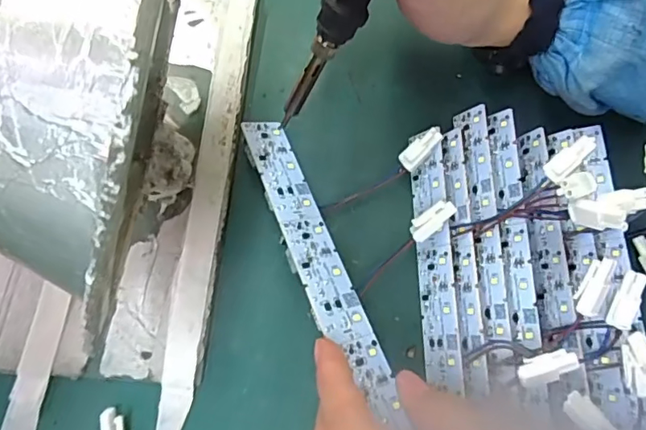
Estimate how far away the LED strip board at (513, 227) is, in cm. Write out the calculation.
Edge pixels: (499, 112), (528, 350)
Real size ≈ 12.6 cm
Apparent size = √((528 - 499)² + (350 - 112)²) = 240 px
Focal length ≈ 520 px
Distance = focal length · real size / apparent size = 520 · 12.6 / 240 = 27.3 cm
